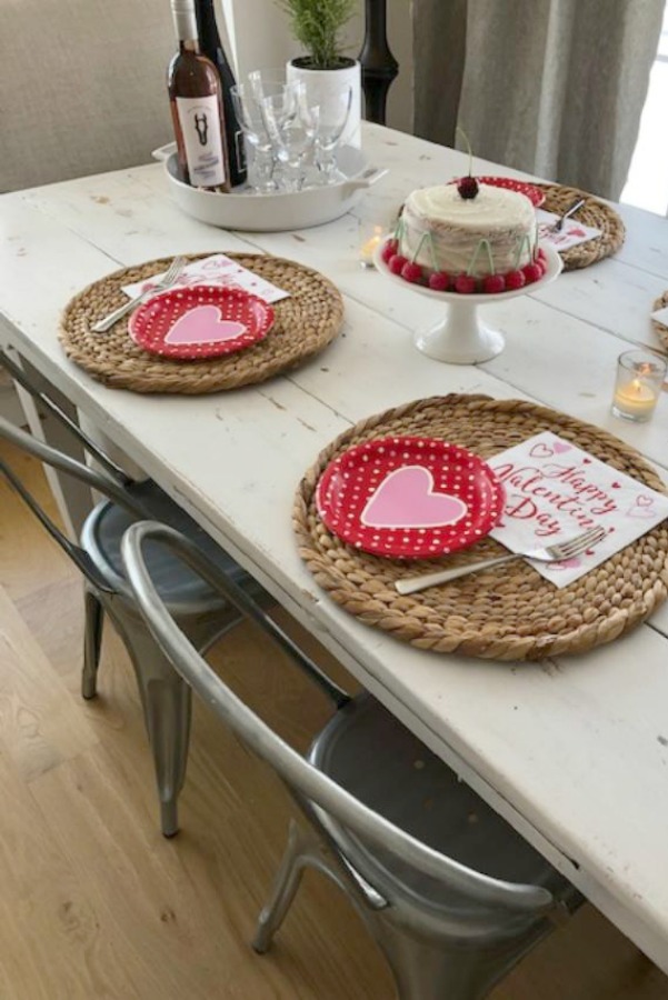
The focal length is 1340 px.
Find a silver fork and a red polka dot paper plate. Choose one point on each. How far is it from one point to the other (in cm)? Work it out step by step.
Silver fork: at (486, 563), depth ≈ 129.0 cm
Red polka dot paper plate: at (409, 497), depth ≈ 135.2 cm
Gap in the image plane ≈ 9.5 cm
Depth gap = 135.2 − 129.0 = 6.2 cm
Straight-line distance = √(gap in the image plane² + depth gap²) = √(9.5² + 6.2²) = 11.3 cm
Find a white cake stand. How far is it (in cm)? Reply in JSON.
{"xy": [465, 315], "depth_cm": 156.7}
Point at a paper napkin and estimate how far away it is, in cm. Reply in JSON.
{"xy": [218, 276], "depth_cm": 173.4}
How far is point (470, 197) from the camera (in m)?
1.479
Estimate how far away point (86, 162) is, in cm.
233.6
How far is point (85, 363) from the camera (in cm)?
155.6
